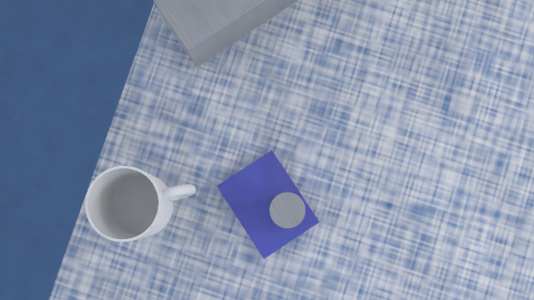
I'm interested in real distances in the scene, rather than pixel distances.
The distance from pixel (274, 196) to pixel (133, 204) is 15 cm.
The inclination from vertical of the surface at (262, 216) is 90 deg.
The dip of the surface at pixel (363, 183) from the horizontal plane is 0 deg.
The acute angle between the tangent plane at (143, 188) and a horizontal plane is 0 deg.
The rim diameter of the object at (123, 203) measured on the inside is 7 cm.
